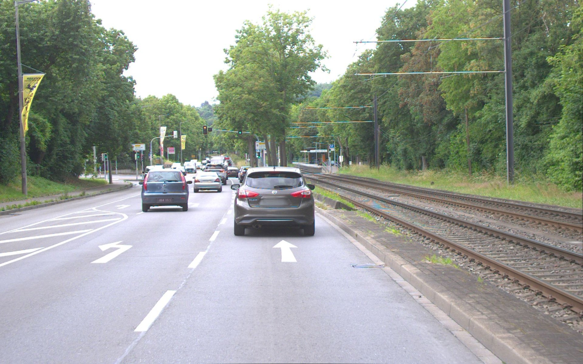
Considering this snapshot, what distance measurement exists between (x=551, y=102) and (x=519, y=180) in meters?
4.52

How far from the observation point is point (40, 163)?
73.0m

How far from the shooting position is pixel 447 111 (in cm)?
7217

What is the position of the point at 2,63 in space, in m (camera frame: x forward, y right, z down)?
(58.33, -16.08, -6.38)

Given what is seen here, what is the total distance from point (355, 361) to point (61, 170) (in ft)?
235

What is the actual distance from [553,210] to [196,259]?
18670 millimetres

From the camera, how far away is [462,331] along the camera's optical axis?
9.79 metres

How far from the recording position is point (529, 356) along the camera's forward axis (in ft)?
25.2

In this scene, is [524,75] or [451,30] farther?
[451,30]

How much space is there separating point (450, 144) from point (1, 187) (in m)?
32.6

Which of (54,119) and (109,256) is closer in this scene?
(109,256)

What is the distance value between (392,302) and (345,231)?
12.6 metres

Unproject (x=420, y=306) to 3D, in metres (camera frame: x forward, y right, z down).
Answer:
(11.51, 1.45, 1.41)

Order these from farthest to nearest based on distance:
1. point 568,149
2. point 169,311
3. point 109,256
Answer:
1. point 568,149
2. point 109,256
3. point 169,311

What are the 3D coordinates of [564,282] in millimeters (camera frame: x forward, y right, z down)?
(14705, 3884, 1467)

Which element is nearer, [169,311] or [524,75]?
[169,311]

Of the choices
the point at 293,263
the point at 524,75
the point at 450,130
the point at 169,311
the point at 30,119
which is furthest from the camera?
the point at 450,130

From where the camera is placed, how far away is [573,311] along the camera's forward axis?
1159 cm

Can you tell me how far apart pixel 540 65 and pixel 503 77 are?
10.5 meters

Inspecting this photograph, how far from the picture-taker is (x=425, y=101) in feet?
248

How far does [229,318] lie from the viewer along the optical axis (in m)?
10.5

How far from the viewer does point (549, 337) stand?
27.6 feet

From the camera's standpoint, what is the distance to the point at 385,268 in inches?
622
